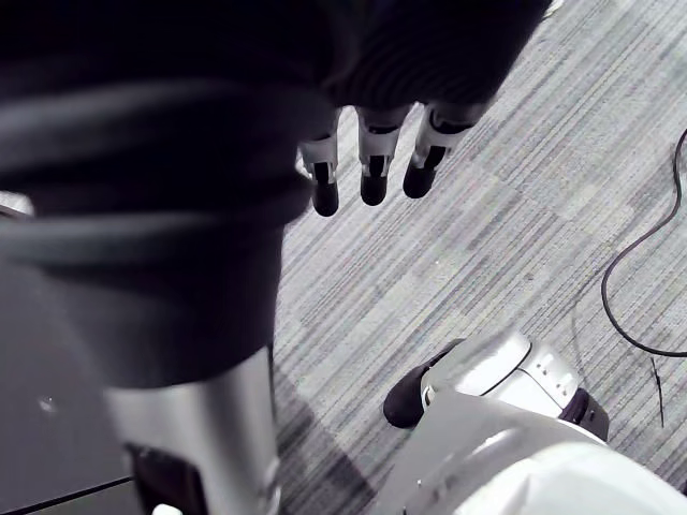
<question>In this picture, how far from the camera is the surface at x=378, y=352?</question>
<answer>61.5 centimeters</answer>
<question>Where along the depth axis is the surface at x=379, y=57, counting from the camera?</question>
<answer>6.3 centimeters</answer>
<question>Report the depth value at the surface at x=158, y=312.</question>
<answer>6.0 centimeters</answer>
